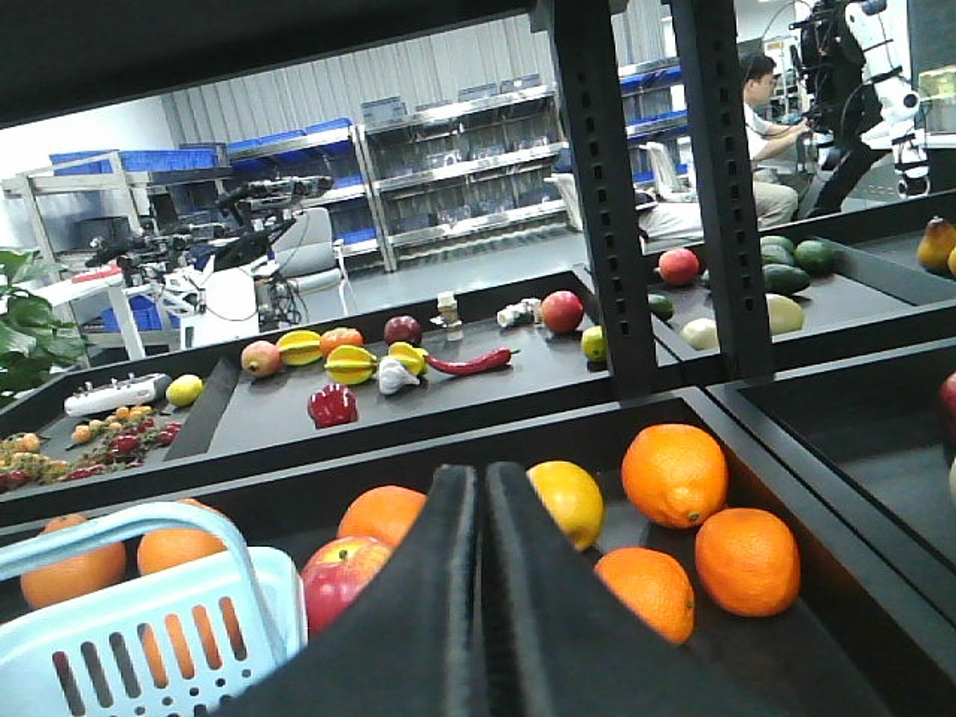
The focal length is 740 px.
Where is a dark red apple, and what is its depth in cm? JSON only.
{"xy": [399, 327], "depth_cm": 144.7}
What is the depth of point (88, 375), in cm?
160.5
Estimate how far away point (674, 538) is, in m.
0.664
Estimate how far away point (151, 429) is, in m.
1.260
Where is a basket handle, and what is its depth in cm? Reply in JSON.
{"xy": [48, 548], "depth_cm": 31.5}
